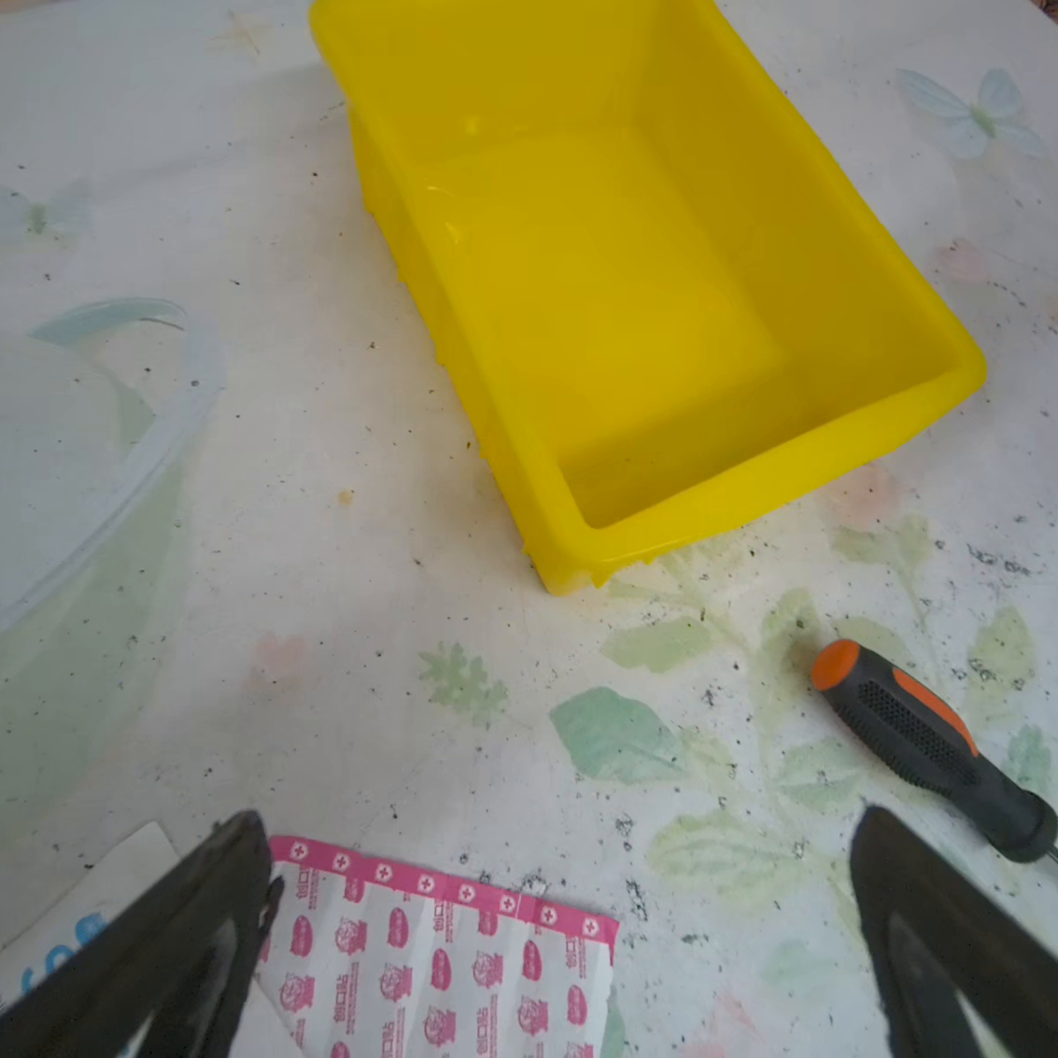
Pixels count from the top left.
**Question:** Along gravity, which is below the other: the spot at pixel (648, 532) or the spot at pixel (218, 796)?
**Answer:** The spot at pixel (218, 796)

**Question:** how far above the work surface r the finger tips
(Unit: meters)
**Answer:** 0.126 m

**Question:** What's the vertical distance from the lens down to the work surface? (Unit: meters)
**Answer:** 0.231 m

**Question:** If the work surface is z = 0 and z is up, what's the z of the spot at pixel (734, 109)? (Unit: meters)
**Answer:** 0.058 m

